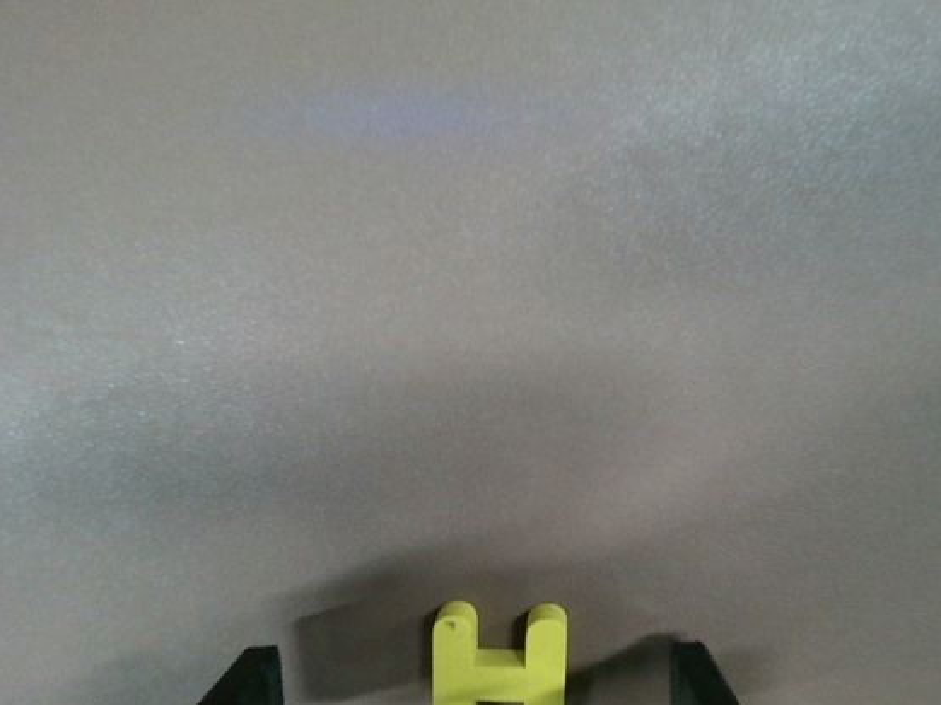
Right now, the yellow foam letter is 0.8 inches from the gripper tips.
